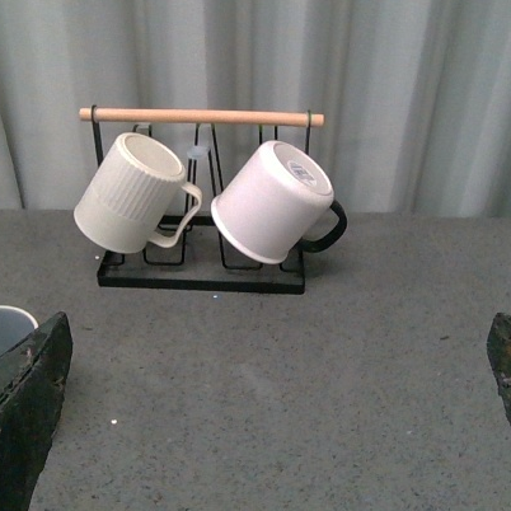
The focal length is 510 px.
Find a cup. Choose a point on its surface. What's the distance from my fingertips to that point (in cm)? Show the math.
Where the fingertips would meet: pixel (267, 325), depth ≈ 10.0 cm
Cup: pixel (139, 179), depth ≈ 46.1 cm
Ahead = object depth - fingertip depth = 46.1 - 10.0 = 36.1 cm
Right of the fingertips ≈ -8.9 cm
Down from the fingertips ≈ -5.2 cm
Distance = √(ahead² + right² + down²) = √(36.1² + (-8.9)² + (-5.2)²) = 37.5 cm
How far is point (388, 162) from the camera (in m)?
0.670
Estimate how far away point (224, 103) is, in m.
0.648
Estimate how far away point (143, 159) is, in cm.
47.0
